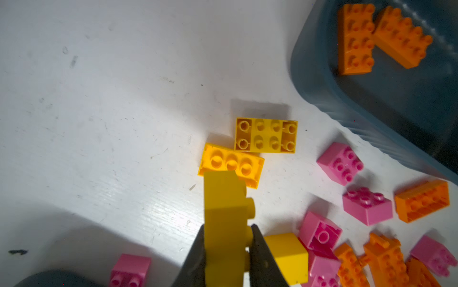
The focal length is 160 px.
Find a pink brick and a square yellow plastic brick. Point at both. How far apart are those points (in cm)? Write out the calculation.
Pink brick: pixel (339, 162), depth ≈ 16.8 cm
Square yellow plastic brick: pixel (220, 158), depth ≈ 16.2 cm
Gap in the image plane ≈ 12.4 cm
Depth gap = 16.8 - 16.2 = 0.6 cm
Distance = sqrt(gap in the image plane^2 + depth gap^2) = sqrt(12.4^2 + 0.6^2) = 12.4 cm
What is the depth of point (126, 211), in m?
0.17
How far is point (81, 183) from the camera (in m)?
0.16
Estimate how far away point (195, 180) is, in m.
0.17
